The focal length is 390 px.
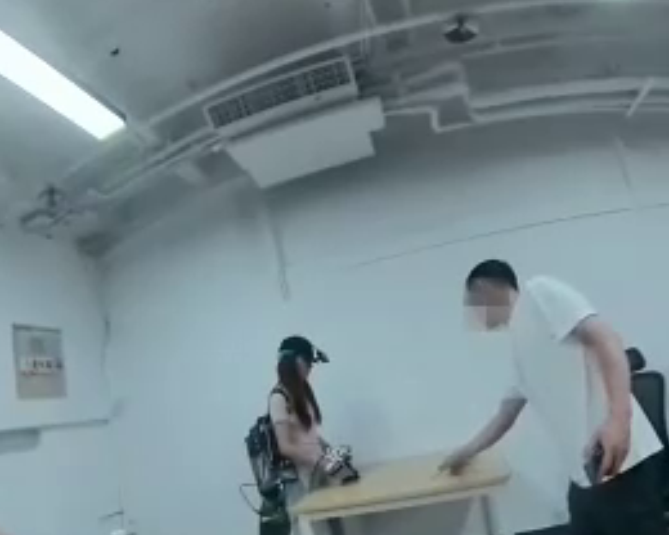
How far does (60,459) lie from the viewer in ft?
8.098

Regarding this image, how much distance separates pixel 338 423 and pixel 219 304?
4.296 feet

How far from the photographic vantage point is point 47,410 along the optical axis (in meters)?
2.528

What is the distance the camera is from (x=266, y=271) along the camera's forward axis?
3034mm

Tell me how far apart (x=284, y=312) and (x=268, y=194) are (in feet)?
3.203

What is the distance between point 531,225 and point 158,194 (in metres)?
2.992

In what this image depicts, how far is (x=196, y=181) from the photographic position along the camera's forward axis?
324.9cm

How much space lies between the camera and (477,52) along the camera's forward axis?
2.481 m

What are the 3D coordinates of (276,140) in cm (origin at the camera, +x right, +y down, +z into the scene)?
(-36.5, -80.7, 257.8)

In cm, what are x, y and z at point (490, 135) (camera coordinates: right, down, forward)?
(112.2, -104.2, 289.8)

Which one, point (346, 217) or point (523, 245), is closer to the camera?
point (523, 245)

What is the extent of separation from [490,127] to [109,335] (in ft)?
11.725

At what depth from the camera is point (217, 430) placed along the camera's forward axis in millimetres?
2772

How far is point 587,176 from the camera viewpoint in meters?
2.593

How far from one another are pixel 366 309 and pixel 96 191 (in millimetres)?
2221

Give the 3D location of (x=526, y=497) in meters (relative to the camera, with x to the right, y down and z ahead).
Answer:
(1.252, 1.438, 2.028)

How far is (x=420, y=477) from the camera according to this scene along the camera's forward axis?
165.1 cm

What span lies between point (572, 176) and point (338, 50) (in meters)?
1.772

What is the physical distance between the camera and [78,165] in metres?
2.451

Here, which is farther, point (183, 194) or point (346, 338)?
point (183, 194)

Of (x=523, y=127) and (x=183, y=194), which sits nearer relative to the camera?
(x=523, y=127)

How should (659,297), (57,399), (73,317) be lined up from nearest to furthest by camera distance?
1. (659,297)
2. (57,399)
3. (73,317)

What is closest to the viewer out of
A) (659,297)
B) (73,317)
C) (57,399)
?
(659,297)
